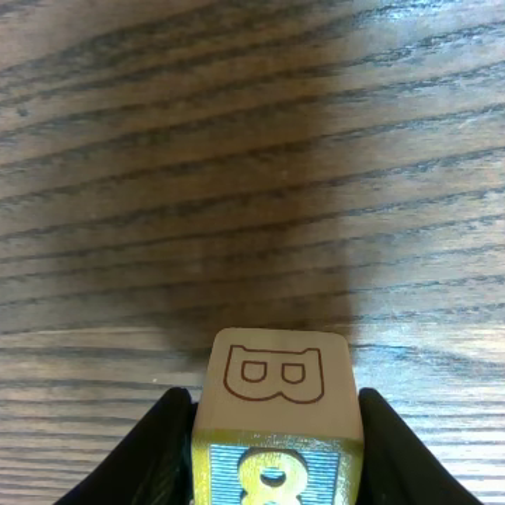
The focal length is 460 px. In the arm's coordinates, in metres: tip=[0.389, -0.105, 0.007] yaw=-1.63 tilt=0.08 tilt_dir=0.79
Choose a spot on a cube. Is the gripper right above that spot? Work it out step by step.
Cube: pixel (277, 441)
Where the gripper would land: (256, 414)
Gap right in the picture ≈ 0.005 m
Gap up in the picture ≈ 0.012 m (measured parallel to the ground, though from here the point appears below the landing spot)
Picture right, in the arm's axes = (cos(yaw), sin(yaw)) = (cos(-1.63), sin(-1.63)) = (-0.059, -0.998)
Picture up, in the arm's axes = (-sin(yaw), cos(yaw)) = (0.998, -0.059)
Move = gap right * picture right + gap up * picture up = 0.005 * (-0.059, -0.998) + 0.012 * (0.998, -0.059) = (0.012, -0.006) m
Target = tip + move = (0.389, -0.105) + (0.012, -0.006) = (0.401, -0.111) m
Distance to move = sqrt(0.012^2 + (-0.006)^2) = 0.013 m
Lined up (within 0.02 m)? 0.013 < 0.02, so yes
